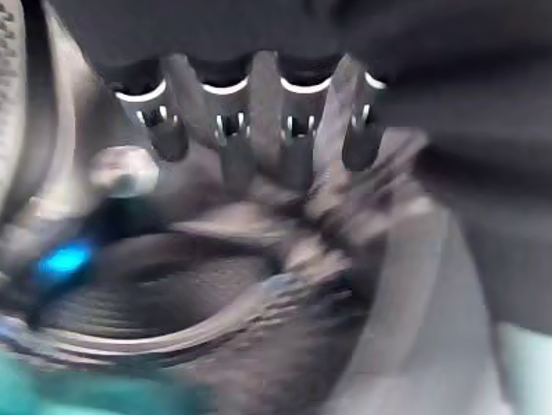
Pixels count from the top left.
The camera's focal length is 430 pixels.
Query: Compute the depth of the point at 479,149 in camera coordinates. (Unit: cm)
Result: approx. 7 centimetres
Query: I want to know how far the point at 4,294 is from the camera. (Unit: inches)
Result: approx. 7 inches
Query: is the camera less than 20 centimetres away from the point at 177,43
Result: yes
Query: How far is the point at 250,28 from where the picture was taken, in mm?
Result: approx. 76 millimetres
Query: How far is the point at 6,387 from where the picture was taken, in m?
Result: approx. 0.15 metres
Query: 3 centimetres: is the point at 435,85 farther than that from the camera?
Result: yes
